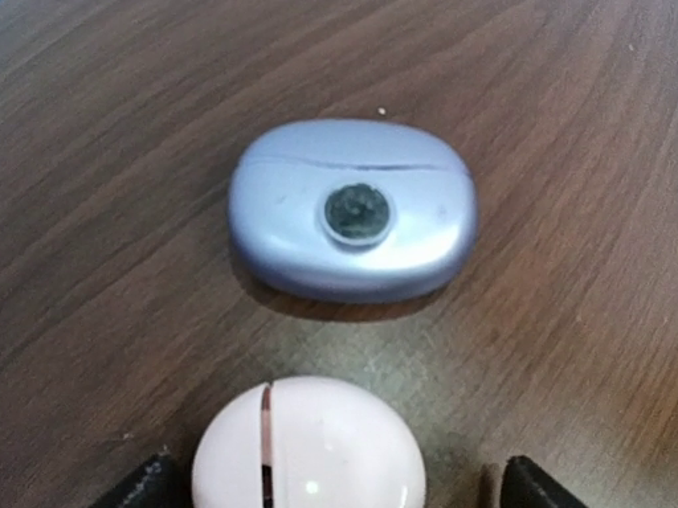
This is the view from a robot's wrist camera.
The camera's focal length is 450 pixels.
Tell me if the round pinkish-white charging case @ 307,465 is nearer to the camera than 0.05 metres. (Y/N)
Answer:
N
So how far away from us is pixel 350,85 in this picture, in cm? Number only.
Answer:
15.1
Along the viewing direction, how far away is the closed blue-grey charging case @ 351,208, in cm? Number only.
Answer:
9.9
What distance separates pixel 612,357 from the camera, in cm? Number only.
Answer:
11.4
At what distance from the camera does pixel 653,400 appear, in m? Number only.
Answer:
0.108
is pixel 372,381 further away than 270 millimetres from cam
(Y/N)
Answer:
N
